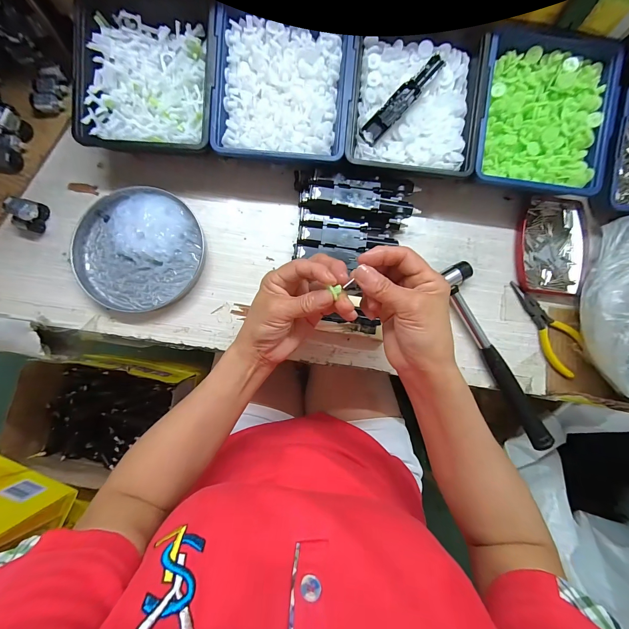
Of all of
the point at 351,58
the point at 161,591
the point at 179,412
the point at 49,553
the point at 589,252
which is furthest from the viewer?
the point at 589,252

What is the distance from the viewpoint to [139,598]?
15.5cm

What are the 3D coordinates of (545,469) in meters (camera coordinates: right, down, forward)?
(0.355, 0.238, 0.457)

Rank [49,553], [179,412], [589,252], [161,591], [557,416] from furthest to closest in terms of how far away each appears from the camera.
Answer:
[557,416] → [589,252] → [179,412] → [49,553] → [161,591]

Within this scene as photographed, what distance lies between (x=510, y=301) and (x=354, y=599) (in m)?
0.35

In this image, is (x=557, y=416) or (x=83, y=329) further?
(x=557, y=416)

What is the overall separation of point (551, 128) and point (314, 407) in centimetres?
48.4

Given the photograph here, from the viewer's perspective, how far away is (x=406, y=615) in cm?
17.3

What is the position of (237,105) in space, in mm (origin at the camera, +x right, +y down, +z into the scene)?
(-85, -232, 332)

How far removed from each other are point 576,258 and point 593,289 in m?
0.06

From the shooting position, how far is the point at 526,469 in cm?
46.1

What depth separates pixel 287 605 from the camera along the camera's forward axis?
176mm

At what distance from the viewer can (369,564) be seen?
0.644 feet

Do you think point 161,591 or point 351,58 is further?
point 351,58

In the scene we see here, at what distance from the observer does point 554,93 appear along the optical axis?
1.120 ft

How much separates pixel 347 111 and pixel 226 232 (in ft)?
0.62

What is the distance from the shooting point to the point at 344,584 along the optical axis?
18.6 cm

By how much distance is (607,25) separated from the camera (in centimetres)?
31.5

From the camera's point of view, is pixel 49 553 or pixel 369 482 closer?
pixel 49 553

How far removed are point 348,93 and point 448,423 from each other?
1.133 ft

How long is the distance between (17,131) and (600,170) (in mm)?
673

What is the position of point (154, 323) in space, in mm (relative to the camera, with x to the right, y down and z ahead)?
(-189, 11, 352)

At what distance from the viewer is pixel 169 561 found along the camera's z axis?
17.5 cm
